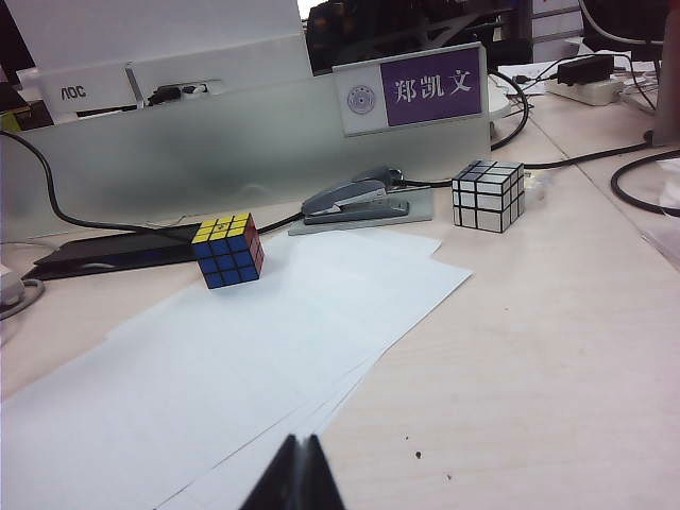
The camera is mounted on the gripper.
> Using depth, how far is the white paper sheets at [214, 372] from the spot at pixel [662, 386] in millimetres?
Approximately 326 mm.
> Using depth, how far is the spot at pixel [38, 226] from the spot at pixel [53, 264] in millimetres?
Approximately 179 mm.
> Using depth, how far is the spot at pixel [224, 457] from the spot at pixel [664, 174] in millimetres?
Approximately 550 mm.
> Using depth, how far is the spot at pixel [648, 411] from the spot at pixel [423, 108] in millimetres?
Approximately 434 mm.
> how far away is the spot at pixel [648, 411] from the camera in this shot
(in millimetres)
Approximately 294 mm.
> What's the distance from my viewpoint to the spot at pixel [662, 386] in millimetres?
Approximately 308 mm.
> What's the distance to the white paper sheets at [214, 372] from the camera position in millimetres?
Approximately 403 mm.
